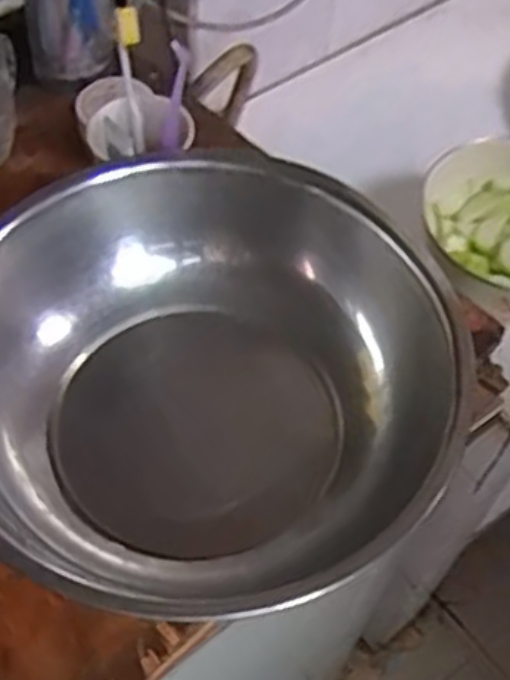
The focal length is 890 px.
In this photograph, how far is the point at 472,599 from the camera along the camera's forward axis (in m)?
1.50

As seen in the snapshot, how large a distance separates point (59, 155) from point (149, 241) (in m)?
0.18

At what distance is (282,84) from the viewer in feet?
3.75

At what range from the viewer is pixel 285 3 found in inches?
40.17

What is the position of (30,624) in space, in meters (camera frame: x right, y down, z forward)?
(-0.146, 0.184, 0.550)

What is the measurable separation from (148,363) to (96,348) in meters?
0.05

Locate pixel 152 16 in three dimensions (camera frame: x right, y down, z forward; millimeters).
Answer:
(-107, -325, 943)

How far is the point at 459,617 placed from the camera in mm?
1476

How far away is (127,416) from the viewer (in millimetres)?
606

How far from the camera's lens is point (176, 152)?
0.67m

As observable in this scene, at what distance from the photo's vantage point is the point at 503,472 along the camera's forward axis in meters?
1.05

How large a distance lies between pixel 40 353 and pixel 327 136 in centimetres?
62.1

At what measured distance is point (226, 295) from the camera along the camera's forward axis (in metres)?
0.67

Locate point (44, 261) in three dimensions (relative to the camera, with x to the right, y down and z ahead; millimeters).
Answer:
(-157, -56, 659)

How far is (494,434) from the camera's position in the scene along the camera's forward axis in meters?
0.87
